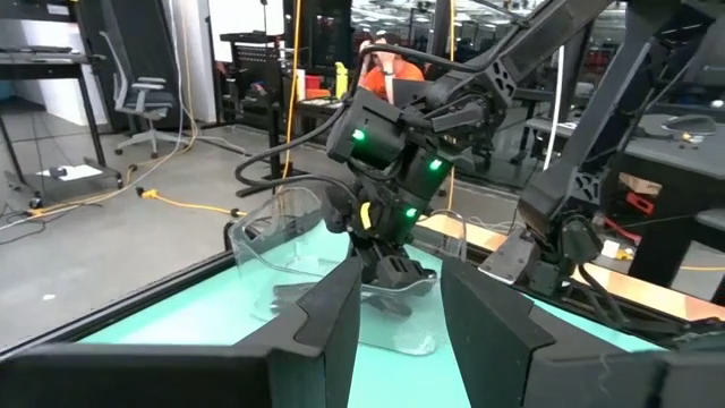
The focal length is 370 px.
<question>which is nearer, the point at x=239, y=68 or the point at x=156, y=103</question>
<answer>point at x=239, y=68</answer>
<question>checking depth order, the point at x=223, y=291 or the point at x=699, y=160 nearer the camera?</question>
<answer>point at x=223, y=291</answer>
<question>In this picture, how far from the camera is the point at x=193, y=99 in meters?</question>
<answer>3.93</answer>
